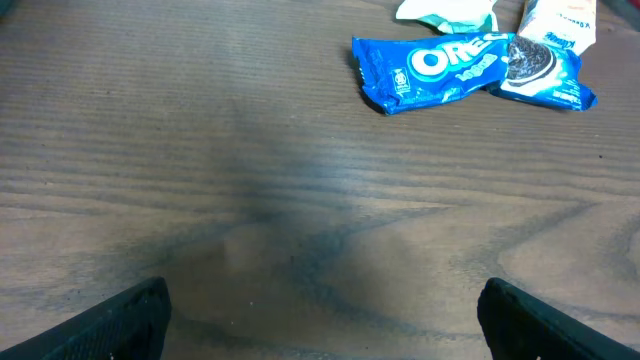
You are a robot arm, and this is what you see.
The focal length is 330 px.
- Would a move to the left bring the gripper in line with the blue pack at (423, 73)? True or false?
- false
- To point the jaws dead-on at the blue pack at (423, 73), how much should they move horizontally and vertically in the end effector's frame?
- right by 6.8 centimetres, then up by 4.1 centimetres
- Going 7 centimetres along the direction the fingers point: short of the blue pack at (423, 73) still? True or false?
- true
